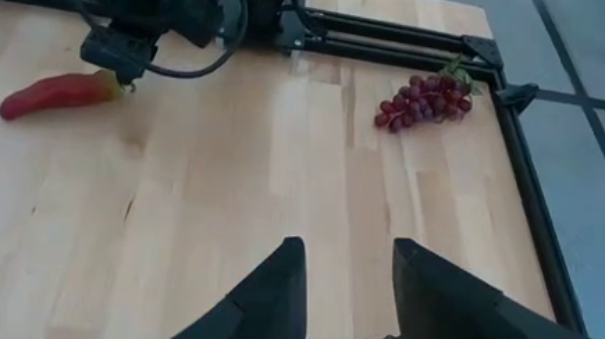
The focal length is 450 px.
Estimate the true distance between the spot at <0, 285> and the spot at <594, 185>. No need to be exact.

About 2017 millimeters

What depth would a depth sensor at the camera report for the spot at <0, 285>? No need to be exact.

About 407 millimeters

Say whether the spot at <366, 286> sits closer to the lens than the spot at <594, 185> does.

Yep

